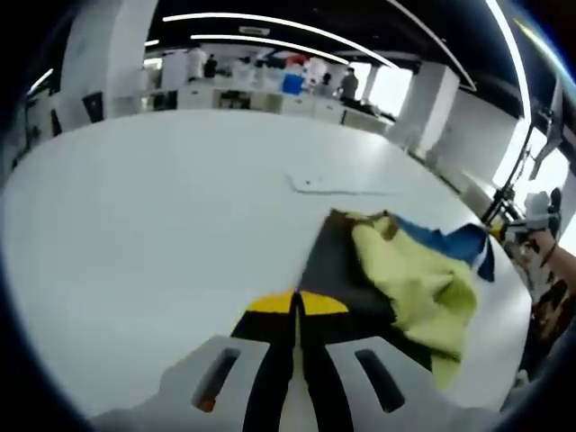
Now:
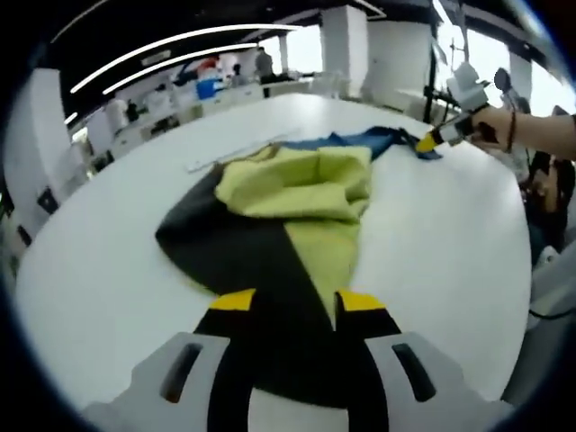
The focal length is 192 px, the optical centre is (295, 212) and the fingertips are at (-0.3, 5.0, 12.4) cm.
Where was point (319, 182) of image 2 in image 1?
[441, 302]
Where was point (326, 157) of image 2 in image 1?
[457, 282]
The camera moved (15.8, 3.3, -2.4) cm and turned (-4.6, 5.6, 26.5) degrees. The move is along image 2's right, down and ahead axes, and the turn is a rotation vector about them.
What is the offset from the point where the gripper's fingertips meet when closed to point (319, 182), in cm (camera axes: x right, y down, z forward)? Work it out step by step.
Same point in image 1: (441, 302)
Lens distortion: too large to triangulate
Depth by eye ≈ 23.5 cm
Right of the camera = (x - centre x) × depth / focal length = (319 - 295) × 23.5 / 192 = 2.9 cm
Down from the camera = (y - centre y) × depth / focal length = (182 - 212) × 23.5 / 192 = -3.7 cm
Offset = (right, down, depth) - fingertips = (2.9, -3.7, 23.5) - (-0.3, 5.0, 12.4) = (3.2, -8.7, 11.1) cm
Is that point where the fingertips would close? no
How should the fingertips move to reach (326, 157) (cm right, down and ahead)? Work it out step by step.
Same point in image 1: (457, 282)
Lens distortion: too large to triangulate
Depth by eye ≈ 22.9 cm
Right of the camera ≈ 3.8 cm
Down from the camera ≈ -6.8 cm
Offset = (right, down, depth) - fingertips = (3.8, -6.8, 22.9) - (-0.3, 5.0, 12.4) = (4.1, -11.8, 10.5) cm
Is that point where the fingertips would close? no
